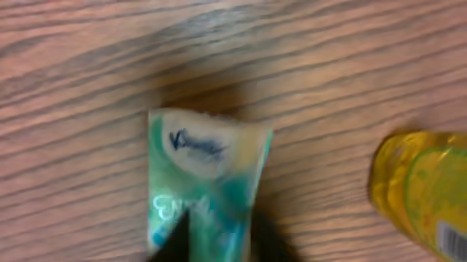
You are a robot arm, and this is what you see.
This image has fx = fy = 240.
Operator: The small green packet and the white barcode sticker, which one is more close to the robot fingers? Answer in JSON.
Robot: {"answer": "small green packet"}
